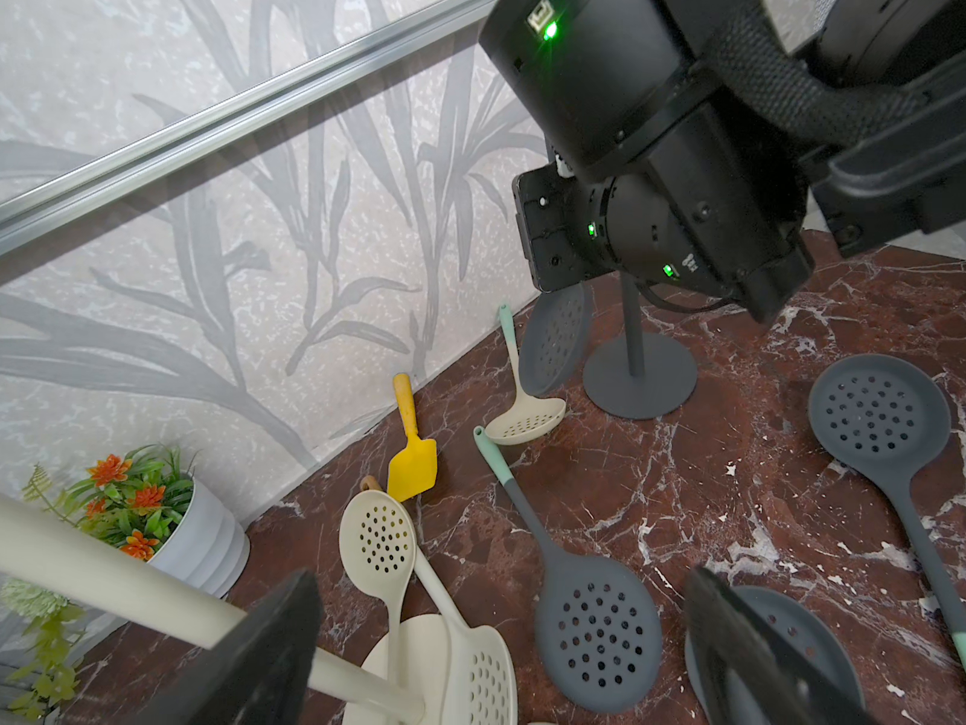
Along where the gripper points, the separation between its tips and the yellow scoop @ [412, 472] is 13.2 in.
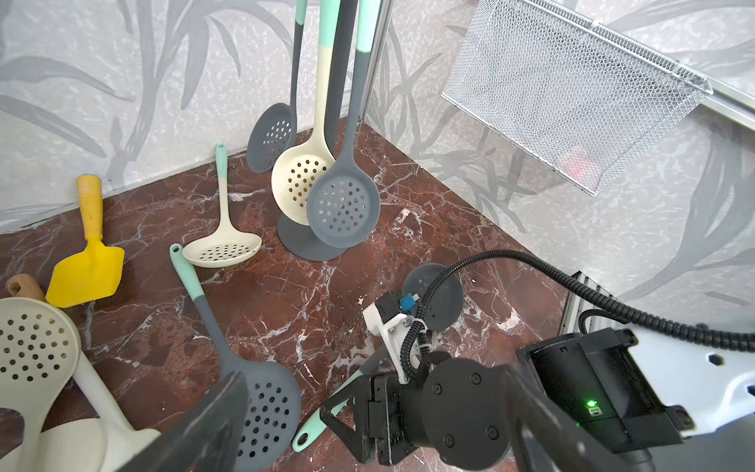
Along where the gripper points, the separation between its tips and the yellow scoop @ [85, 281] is 8.3 in.
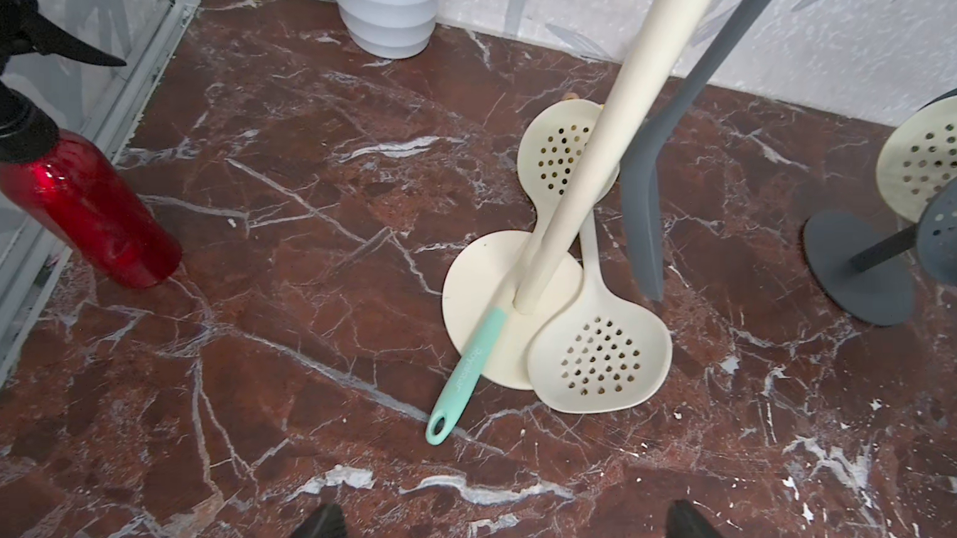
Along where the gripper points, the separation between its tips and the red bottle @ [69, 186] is 6.7 in.
